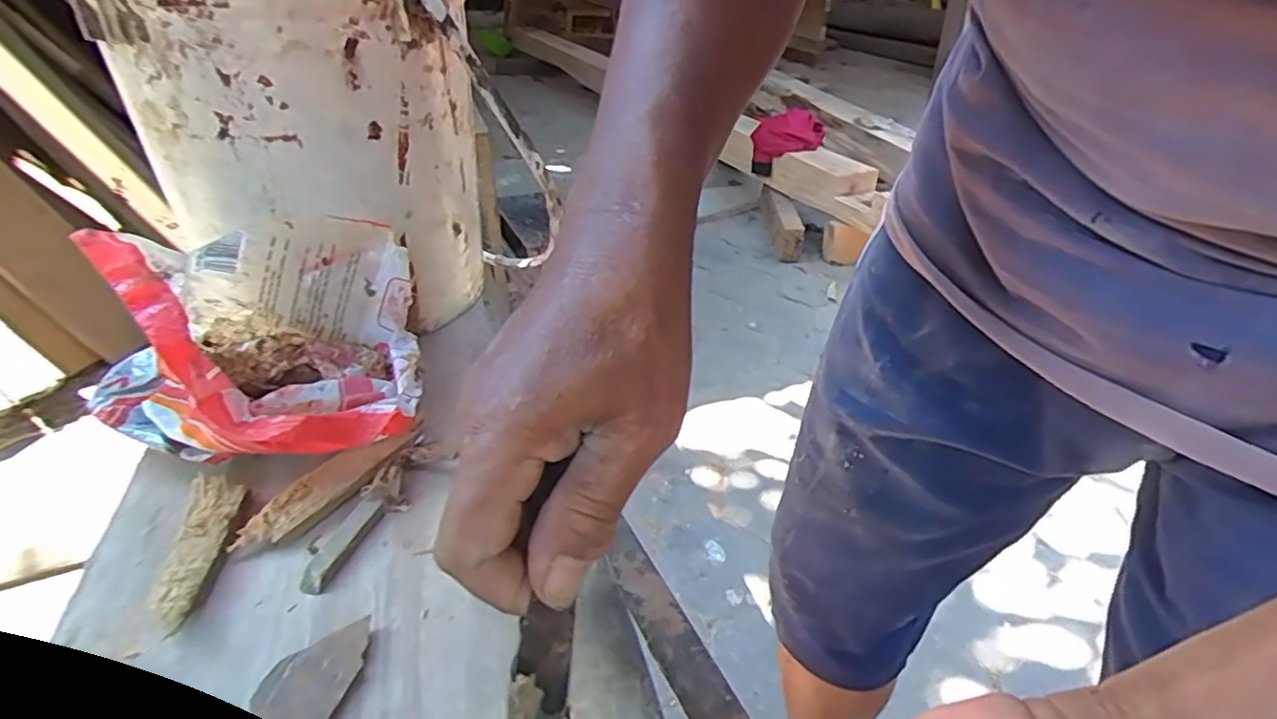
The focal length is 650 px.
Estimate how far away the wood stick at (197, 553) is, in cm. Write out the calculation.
Opposite edges: (225, 473), (164, 634)
Actual span ≈ 6.9 cm
Span in pixels = √((225 - 164)² + (634 - 473)²) = 172 px
Distance from the camera = focal length × actual span / span in pixels = 650 × 6.9 / 172 = 26.1 cm
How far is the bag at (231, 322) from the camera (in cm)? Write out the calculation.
Opposite edges: (91, 400), (421, 394)
Actual span ≈ 15.9 cm
Span in pixels = √((421 - 91)² + (400 - 394)²) = 330 px
Distance from the camera = focal length × actual span / span in pixels = 650 × 15.9 / 330 = 31.3 cm
